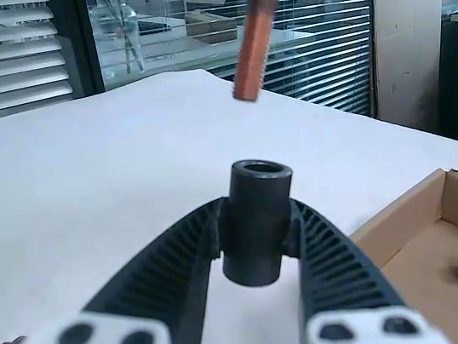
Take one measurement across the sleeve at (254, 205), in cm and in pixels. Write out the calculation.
Actual span ≈ 4.1 cm
Edges: (252, 160), (260, 286)
Span in pixels = sqrt((260 - 252)^2 + (286 - 160)^2) = 126 px
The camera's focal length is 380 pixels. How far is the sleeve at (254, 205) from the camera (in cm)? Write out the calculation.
Depth = focal length * actual span / span in pixels = 380 * 4.1 / 126 = 12.4 cm
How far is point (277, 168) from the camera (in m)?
0.128
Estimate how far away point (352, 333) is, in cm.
7.4
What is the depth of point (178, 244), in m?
0.106
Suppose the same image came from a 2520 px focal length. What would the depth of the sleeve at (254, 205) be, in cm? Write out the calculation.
Depth = focal length * actual span / span in pixels = 2520 * 4.1 / 126 = 82.0 cm
